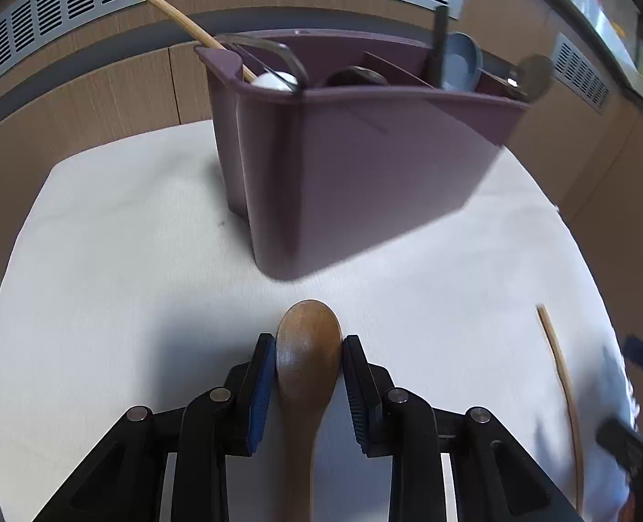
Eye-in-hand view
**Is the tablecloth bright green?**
No, it's white.

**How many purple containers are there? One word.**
One

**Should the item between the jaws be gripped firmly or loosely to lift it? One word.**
Firmly

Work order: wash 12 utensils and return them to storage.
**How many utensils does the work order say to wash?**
The work order says to wash 12 utensils.

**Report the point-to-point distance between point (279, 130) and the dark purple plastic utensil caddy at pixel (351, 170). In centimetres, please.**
roughly 3.3 cm

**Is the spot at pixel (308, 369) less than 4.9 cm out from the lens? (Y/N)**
N

